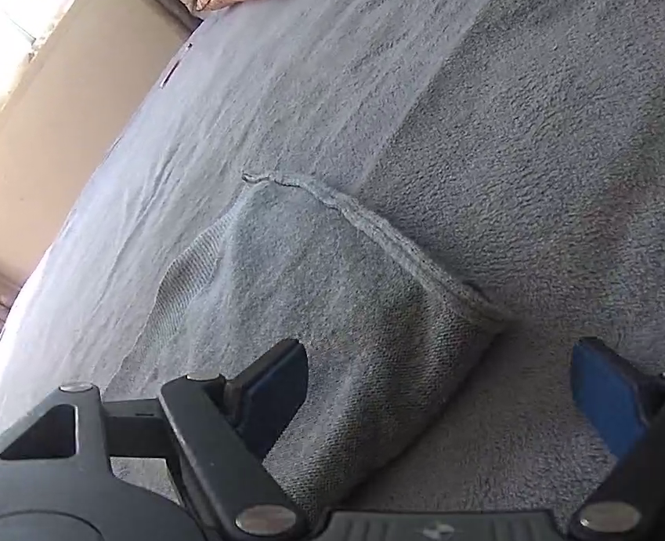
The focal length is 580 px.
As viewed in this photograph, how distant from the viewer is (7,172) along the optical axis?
8.079 feet

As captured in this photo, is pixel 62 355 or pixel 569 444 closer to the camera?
pixel 569 444

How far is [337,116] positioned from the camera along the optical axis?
0.364m

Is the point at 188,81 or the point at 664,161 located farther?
the point at 188,81

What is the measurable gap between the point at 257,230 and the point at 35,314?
3.533 ft

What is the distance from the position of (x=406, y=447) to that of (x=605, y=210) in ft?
0.317

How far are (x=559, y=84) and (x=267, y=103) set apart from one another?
1.100ft

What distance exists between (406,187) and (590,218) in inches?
3.94

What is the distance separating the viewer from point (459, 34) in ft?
0.924

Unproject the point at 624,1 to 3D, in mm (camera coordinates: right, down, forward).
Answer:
(114, -107, 194)

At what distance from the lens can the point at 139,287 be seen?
1.776 feet

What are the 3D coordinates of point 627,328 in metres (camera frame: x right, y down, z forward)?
(0.076, 0.017, 0.140)

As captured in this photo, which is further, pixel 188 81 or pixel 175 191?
pixel 188 81

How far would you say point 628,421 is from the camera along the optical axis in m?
0.090

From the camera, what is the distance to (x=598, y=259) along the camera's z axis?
156 mm

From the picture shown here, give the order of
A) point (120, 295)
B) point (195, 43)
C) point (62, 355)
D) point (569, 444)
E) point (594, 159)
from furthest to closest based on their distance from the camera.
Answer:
point (195, 43) → point (62, 355) → point (120, 295) → point (594, 159) → point (569, 444)

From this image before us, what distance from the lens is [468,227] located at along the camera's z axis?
0.684 ft

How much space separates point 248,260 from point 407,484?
158 mm

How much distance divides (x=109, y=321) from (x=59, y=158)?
7.479 ft

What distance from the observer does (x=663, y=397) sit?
0.085m

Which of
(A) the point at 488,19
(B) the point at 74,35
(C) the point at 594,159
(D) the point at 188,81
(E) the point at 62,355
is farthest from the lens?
(B) the point at 74,35

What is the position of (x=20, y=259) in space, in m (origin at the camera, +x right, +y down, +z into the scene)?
(-1.566, -0.016, 2.622)

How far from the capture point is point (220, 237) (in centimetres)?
36.8
